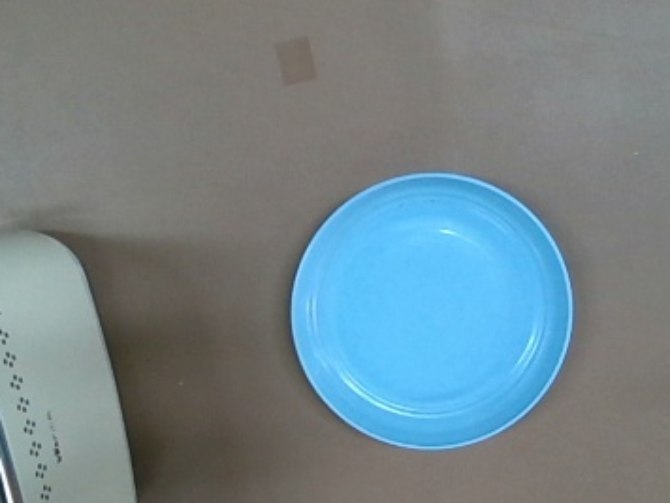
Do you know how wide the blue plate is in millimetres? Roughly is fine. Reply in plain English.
Looks like 198 millimeters.
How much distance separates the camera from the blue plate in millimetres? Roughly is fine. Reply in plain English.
About 530 millimeters.
